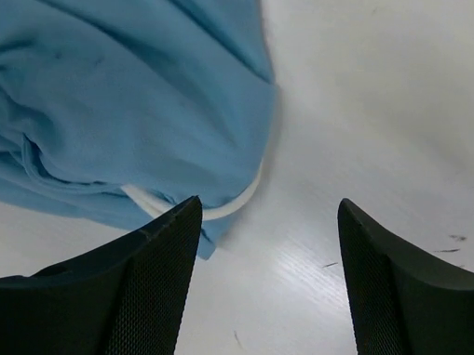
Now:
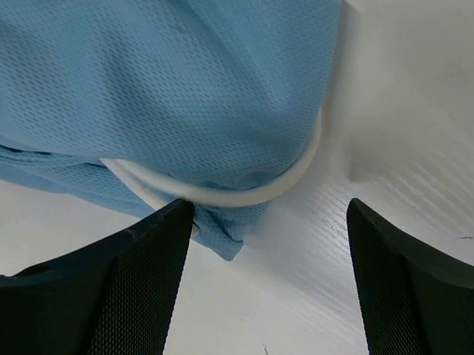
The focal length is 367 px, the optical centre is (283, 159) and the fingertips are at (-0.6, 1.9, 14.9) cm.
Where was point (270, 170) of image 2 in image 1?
[231, 193]
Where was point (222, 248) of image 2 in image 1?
[202, 249]
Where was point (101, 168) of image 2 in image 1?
[122, 194]
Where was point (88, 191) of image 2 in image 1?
[106, 212]
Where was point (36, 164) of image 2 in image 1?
[79, 190]
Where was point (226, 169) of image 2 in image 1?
[205, 193]
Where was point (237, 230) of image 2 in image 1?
[212, 236]
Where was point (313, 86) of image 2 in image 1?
[261, 139]
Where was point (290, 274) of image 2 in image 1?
[249, 270]
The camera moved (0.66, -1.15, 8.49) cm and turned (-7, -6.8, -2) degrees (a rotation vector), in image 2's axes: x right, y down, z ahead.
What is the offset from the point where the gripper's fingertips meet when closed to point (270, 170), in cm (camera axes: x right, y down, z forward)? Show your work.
In image 1: (231, 193)
Lens distortion: small
Without the rotation = (231, 193) rotated by (7, 6.8, 2) degrees = (275, 147)
Disparity in y = 147 - 170 = -23 px
Pixels from centre = 147 - 159 = -12 px
Depth = (focal length · move down - pixels from centre · move ahead) / disparity = (367 · (-1.15) - (-12) · 8.49) / (-23) = (-422.05 - (-101.88)) / (-23) = -320.17 / (-23) = 13.9 cm
Right of the camera = (x - centre x) · depth / focal length = (270 - 283) · 13.9 / 367 = -0.5 cm
Down from the camera = (y - centre y) · depth / focal length = (170 - 159) · 13.9 / 367 = 0.4 cm
From the fingertips = (right, down, depth) - fingertips = (-0.5, 0.4, 13.9) - (-0.6, 1.9, 14.9) = (0.1, -1.5, -1.0) cm
Between the fingers? maybe
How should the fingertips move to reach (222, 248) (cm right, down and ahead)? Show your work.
In image 1: (202, 249)
Lens distortion: small
Without the rotation = (202, 249) rotated by (7, 6.8, 2) degrees = (246, 199)
Disparity in y = 199 - 248 = -49 px
Pixels from centre = 199 - 159 = 40 px
Depth = (focal length · move down - pixels from centre · move ahead) / disparity = (367 · (-1.15) - 40 · 8.49) / (-49) = (-422.05 - 339.6) / (-49) = -761.65 / (-49) = 15.5 cm
Right of the camera = (x - centre x) · depth / focal length = (222 - 283) · 15.5 / 367 = -2.6 cm
Down from the camera = (y - centre y) · depth / focal length = (248 - 159) · 15.5 / 367 = 3.8 cm
From the fingertips = (right, down, depth) - fingertips = (-2.6, 3.8, 15.5) - (-0.6, 1.9, 14.9) = (-2.0, 1.9, 0.6) cm
Between the fingers? maybe
